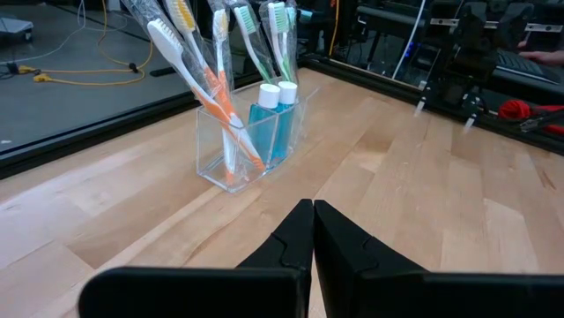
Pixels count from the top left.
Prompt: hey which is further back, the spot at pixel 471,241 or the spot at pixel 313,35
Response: the spot at pixel 313,35

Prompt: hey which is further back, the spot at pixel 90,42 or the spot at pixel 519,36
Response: the spot at pixel 90,42

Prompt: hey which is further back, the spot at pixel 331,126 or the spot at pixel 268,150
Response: the spot at pixel 331,126

